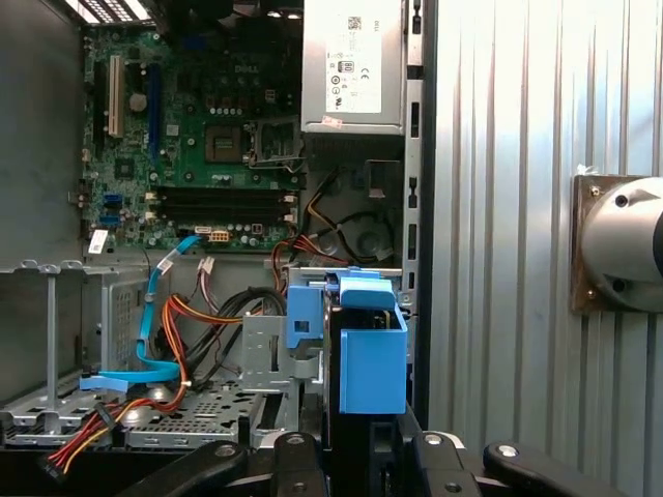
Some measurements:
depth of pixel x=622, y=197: 17.5 inches.
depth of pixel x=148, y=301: 15.6 inches.
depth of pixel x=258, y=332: 12.3 inches.
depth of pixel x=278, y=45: 17.5 inches.
